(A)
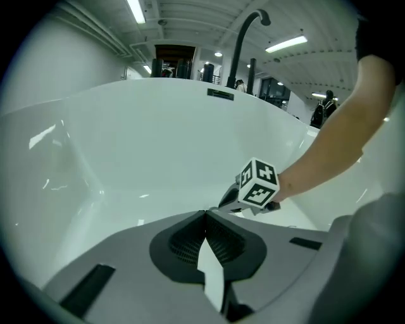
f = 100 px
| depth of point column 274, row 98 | 546.0cm. |
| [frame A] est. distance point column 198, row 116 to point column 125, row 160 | 34.0cm. |
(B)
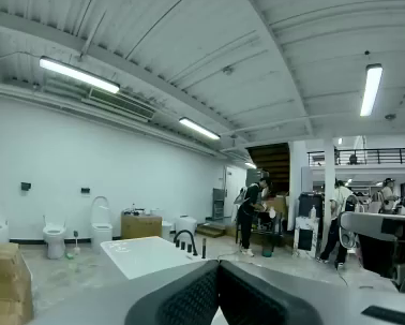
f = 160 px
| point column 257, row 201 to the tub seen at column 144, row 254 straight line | 238.4cm. |
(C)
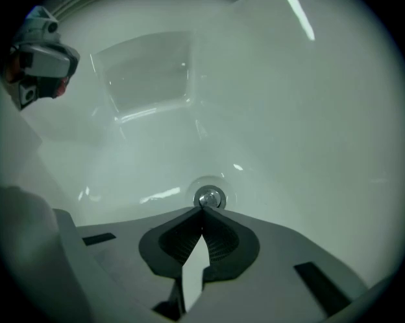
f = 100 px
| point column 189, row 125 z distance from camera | 45.2cm. |
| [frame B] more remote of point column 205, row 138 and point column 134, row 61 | Point column 205, row 138. |
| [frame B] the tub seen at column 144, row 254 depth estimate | 173.7cm. |
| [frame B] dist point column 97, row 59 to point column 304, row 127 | 417.6cm. |
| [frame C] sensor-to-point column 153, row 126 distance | 44.2cm. |
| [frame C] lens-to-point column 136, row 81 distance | 37.0cm. |
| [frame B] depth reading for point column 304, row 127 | 346.4cm. |
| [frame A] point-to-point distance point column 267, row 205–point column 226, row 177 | 29.8cm. |
